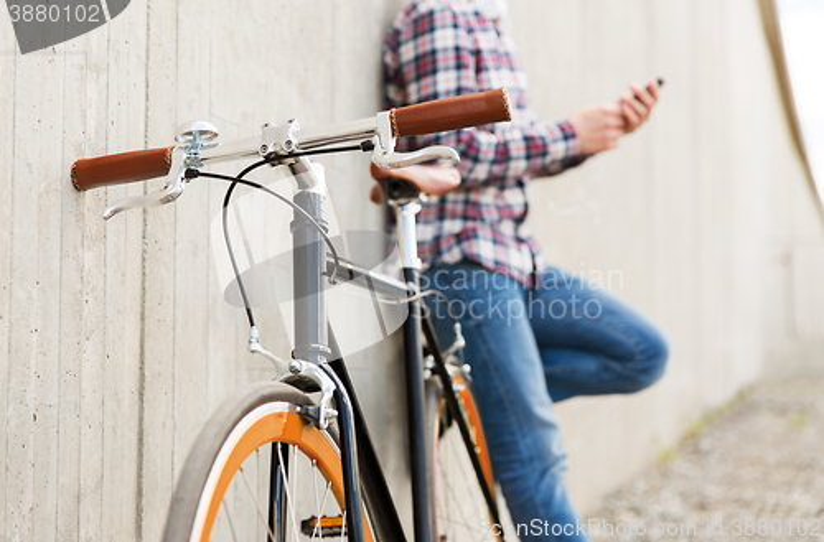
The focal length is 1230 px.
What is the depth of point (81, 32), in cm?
168.3
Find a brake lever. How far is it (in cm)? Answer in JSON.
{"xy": [412, 157], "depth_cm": 143.9}
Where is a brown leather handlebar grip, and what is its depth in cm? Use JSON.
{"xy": [452, 114], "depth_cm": 147.2}
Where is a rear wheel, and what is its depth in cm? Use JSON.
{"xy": [457, 467], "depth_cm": 265.1}
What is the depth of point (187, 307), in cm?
186.7
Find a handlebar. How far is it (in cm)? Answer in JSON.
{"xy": [309, 139], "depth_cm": 150.2}
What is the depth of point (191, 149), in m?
1.517
